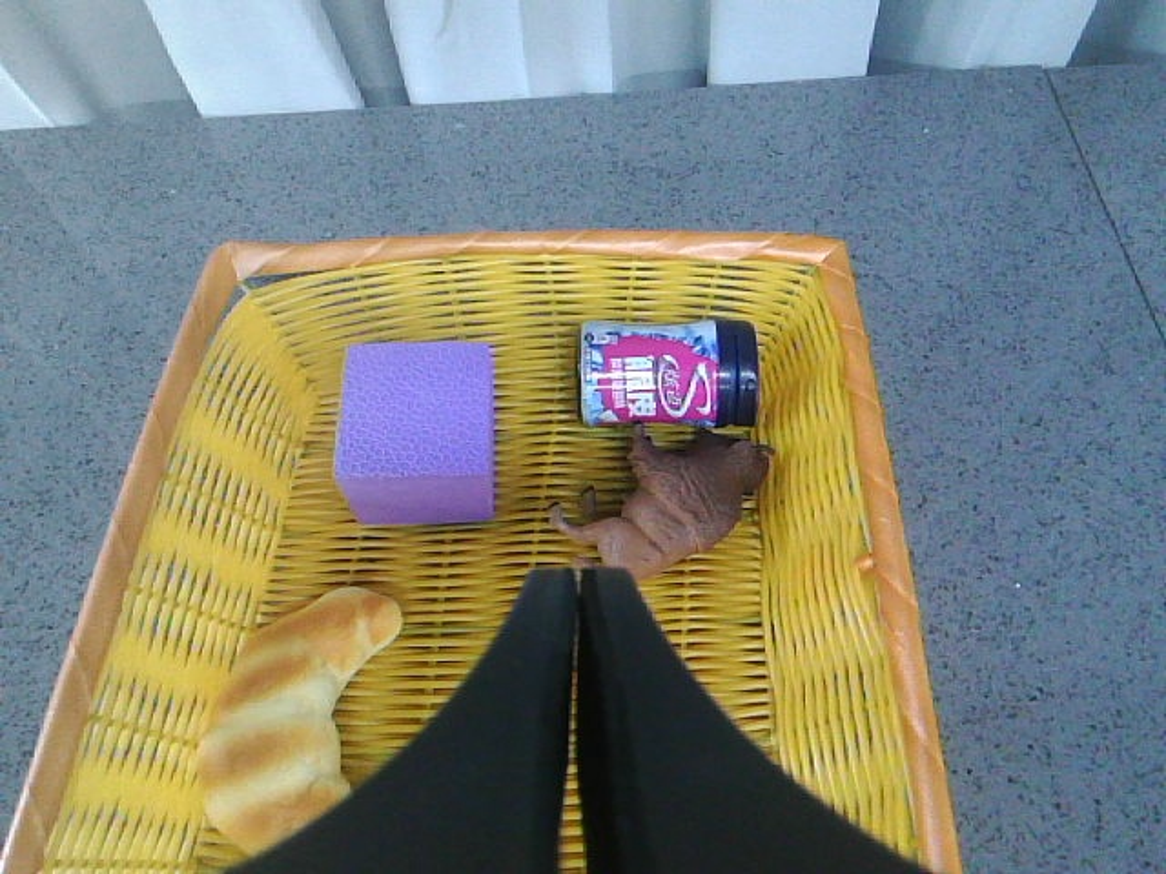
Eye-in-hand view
Query: Which side should I shove the croissant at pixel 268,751 from, right or left, so it slides out of the frame across the closer side edge?
Result: Right.
Query: Which side should I shove the yellow basket at pixel 791,619 from, left or right, so it slides out of the frame across the closer side edge?
Result: Left.
Query: If this image had been mistakenly mirrored left-to-right, on which side of the brown toy animal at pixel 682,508 would the croissant appear, right or left?
Result: Right.
Query: If the brown toy animal tows the purple block at pixel 414,436 behind it, which way is the pair heading in the image, left or right?
Result: Right.
